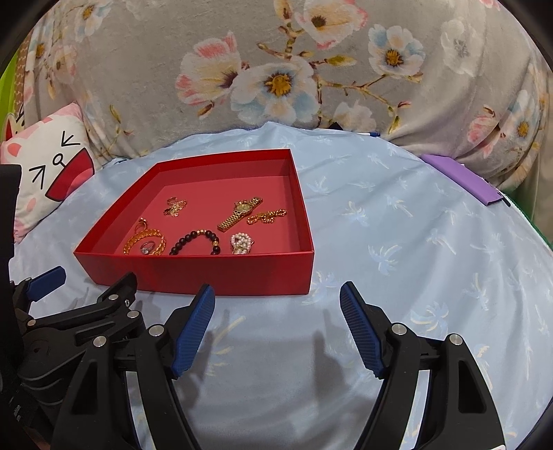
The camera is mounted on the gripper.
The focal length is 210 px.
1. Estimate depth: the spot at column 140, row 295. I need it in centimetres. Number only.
17.0
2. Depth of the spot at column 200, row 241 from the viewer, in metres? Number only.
0.231
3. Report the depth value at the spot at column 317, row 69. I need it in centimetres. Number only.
39.8
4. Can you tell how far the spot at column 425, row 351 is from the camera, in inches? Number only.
2.4
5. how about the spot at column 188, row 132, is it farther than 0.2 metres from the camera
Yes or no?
Yes.
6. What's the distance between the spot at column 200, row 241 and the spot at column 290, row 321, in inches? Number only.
5.4
